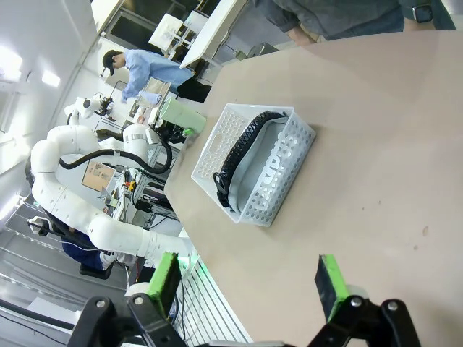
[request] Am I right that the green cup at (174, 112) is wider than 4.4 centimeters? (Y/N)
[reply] Y
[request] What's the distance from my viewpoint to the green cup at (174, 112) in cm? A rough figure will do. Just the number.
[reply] 88
